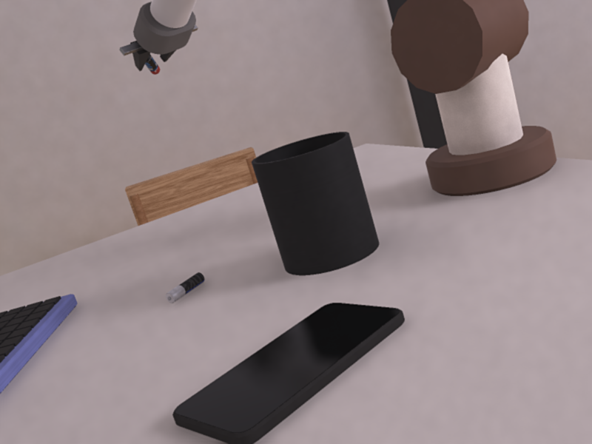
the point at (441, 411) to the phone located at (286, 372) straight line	0.103m.
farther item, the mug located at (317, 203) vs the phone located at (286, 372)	The mug.
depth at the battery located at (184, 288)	0.631m.
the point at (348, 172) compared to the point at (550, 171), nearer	The point at (348, 172).
